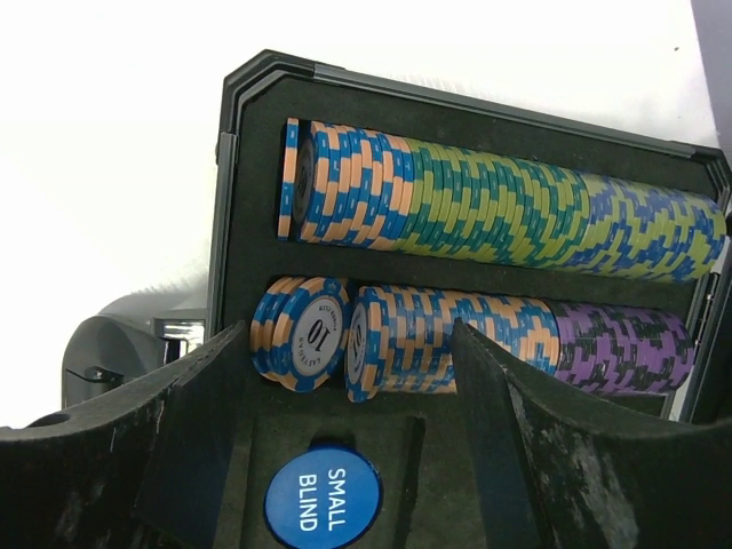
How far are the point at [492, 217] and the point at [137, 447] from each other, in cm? Around 11.8 centimetres
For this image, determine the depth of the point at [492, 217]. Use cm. Around 14.8 centimetres
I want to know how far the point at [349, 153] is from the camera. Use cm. Around 13.5 centimetres
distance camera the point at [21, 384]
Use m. Around 0.186 metres
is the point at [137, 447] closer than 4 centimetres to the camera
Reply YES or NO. NO
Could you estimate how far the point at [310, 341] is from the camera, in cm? Around 14.5 centimetres
